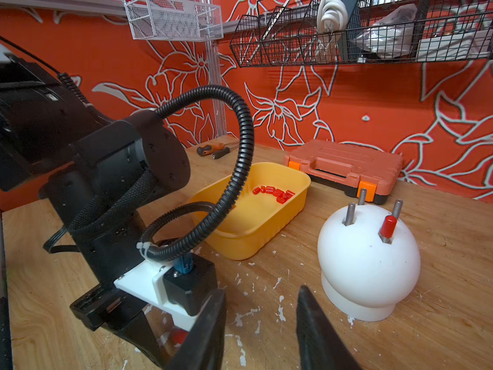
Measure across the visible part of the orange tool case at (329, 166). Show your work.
Actual size ≈ 26.7 cm
Edges: (285, 156), (395, 181)
Apparent size = √((395 - 285)² + (181 - 156)²) = 113 px
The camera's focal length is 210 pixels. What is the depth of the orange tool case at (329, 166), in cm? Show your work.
Distance = focal length · actual size / apparent size = 210 · 26.7 / 113 = 49.6 cm
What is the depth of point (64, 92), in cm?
19.7
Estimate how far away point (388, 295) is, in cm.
22.1
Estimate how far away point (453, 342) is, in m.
0.240
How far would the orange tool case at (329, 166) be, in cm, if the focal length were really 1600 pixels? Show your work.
Distance = focal length · actual size / apparent size = 1600 · 26.7 / 113 = 378.1 cm
